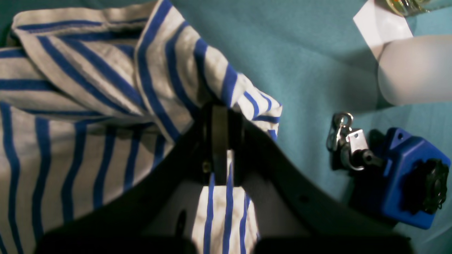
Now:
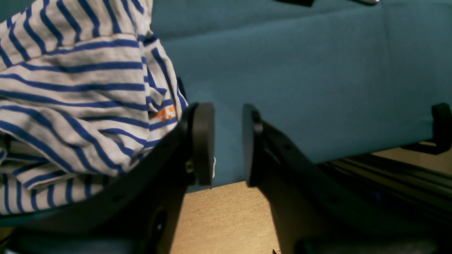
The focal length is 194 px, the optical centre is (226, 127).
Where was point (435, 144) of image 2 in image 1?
out of view
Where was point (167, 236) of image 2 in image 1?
on the gripper
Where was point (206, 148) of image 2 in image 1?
on the gripper
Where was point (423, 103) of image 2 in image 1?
out of view
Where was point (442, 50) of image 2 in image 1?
out of view
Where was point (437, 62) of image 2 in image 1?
out of view
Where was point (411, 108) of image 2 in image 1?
out of view
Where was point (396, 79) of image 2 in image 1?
out of view
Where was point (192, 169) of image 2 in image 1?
on the gripper
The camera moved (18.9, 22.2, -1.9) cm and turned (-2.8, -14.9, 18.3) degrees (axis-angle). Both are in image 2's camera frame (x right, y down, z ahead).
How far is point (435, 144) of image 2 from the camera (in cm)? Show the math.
Match in image 1: out of view, so can't triangulate
Estimated depth ≈ 24.4 cm
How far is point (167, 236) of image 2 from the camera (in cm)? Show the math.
Match in image 1: it moves with the camera, so can't triangulate
Estimated depth ≈ 7.8 cm
